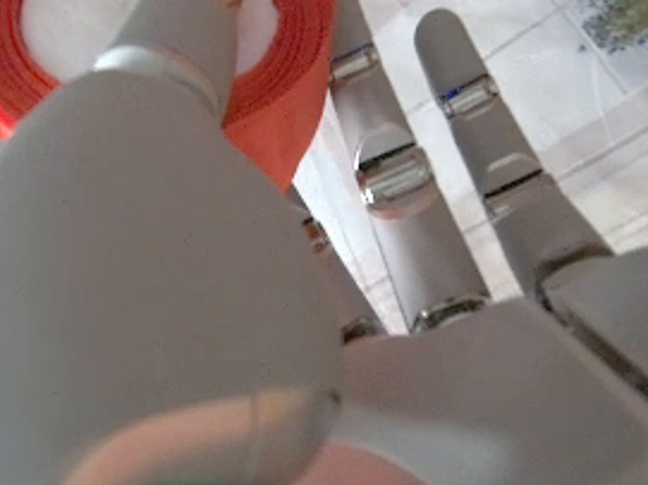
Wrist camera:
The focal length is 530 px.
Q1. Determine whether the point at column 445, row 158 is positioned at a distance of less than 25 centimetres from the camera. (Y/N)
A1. N

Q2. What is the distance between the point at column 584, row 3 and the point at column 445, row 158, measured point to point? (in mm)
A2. 136

